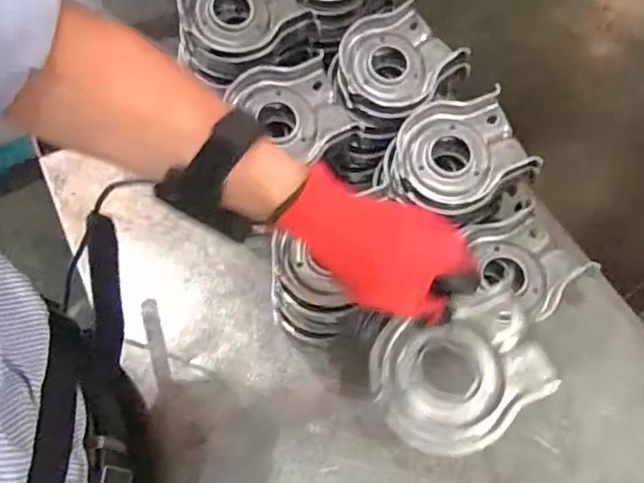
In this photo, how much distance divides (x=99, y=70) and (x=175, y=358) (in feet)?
1.11

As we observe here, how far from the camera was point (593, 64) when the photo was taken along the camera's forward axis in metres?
1.92

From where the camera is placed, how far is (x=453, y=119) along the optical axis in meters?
0.58

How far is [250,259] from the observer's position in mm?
636

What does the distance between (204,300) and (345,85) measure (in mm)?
268

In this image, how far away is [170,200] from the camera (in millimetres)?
415

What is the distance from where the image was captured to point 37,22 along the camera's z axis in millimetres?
291

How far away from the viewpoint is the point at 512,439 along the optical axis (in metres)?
0.55

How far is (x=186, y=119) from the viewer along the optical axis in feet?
1.07

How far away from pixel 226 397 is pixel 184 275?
0.477 feet

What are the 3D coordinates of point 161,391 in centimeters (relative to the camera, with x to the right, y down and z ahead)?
(-15.6, 14.6, 56.8)

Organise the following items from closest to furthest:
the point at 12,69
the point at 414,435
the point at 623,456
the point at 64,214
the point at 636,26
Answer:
the point at 12,69, the point at 414,435, the point at 623,456, the point at 64,214, the point at 636,26

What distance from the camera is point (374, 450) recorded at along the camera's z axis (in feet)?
1.79

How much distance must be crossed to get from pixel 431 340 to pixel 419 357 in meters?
0.01

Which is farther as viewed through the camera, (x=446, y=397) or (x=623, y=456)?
(x=623, y=456)

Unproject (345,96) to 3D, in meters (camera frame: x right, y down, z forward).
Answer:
(0.023, -0.147, 0.597)

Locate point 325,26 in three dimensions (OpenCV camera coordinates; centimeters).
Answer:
(0.4, -23.4, 63.8)

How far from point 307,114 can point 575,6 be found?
5.725ft

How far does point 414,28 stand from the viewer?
62.6 centimetres

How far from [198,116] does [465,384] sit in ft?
0.83

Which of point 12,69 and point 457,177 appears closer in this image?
point 12,69

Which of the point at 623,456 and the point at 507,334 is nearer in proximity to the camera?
the point at 507,334

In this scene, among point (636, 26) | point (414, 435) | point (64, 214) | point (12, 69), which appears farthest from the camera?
point (636, 26)
